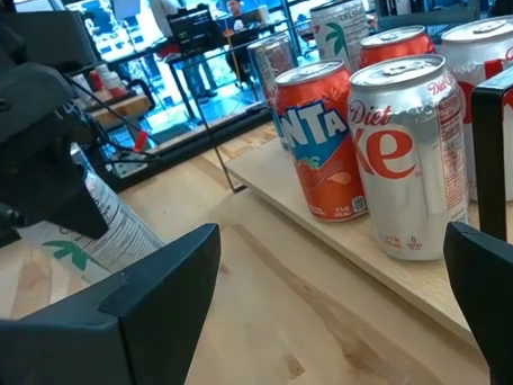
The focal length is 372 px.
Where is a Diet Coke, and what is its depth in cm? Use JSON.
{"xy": [409, 149], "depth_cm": 20.4}
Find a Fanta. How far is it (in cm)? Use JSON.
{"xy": [320, 137], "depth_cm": 27.4}
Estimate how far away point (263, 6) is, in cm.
331.2
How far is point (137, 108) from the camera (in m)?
1.637
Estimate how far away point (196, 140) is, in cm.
73.0
